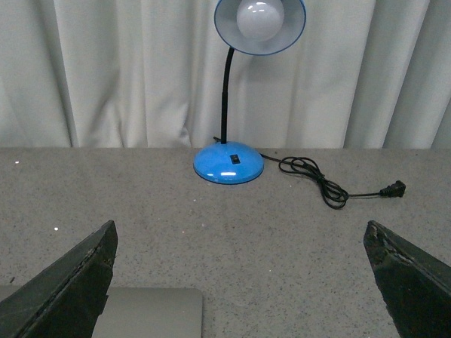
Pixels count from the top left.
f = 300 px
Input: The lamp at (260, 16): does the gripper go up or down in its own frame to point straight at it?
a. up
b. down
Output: a. up
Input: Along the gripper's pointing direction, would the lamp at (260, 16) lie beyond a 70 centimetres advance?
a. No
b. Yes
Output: a. No
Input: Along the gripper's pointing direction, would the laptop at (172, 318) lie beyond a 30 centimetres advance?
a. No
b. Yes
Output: a. No
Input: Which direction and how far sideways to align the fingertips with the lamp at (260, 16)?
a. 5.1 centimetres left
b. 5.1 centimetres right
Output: b. 5.1 centimetres right
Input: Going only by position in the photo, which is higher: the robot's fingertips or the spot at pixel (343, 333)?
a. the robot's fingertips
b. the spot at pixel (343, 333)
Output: a. the robot's fingertips
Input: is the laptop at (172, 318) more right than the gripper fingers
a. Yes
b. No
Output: b. No
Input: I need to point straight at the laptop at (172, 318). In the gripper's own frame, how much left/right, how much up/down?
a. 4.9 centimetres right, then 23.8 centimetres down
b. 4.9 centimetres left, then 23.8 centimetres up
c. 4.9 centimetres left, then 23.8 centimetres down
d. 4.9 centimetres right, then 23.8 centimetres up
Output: c. 4.9 centimetres left, then 23.8 centimetres down
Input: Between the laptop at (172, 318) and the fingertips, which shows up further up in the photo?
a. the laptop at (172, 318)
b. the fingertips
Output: b. the fingertips
